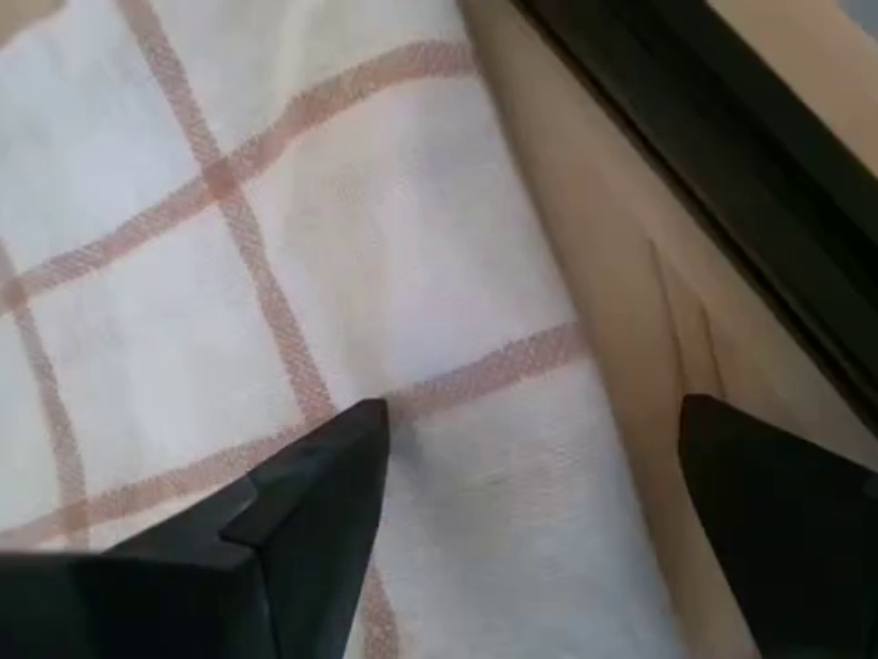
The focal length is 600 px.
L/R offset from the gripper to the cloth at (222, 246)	6.9 centimeters to the left
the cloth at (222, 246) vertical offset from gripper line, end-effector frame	2.7 centimeters up
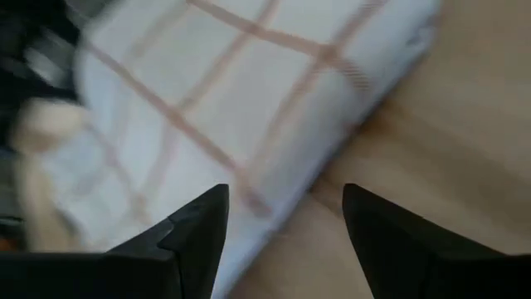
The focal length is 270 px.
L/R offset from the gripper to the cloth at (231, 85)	3.1 centimeters to the left
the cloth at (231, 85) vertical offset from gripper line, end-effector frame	3.6 centimeters up
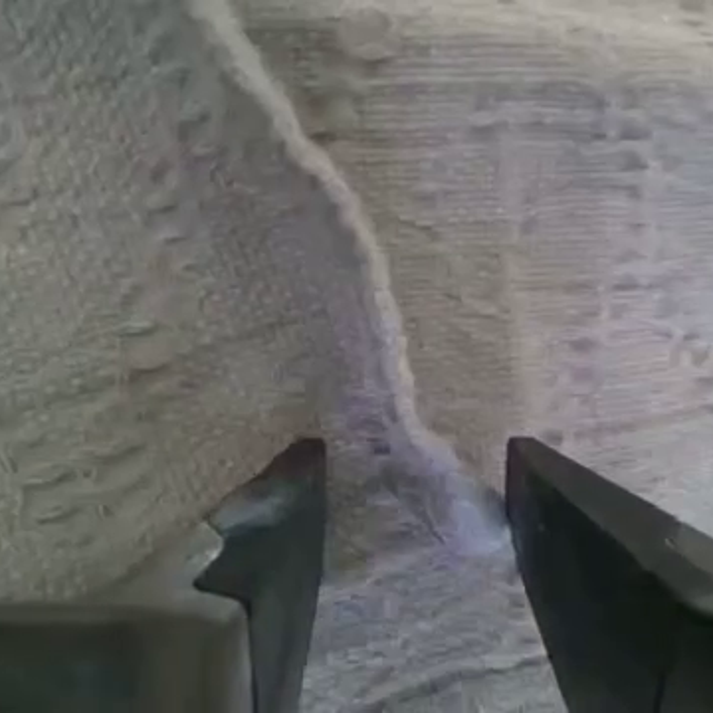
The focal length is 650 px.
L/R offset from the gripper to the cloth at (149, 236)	4.5 centimeters to the left
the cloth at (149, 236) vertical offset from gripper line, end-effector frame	3.8 centimeters up
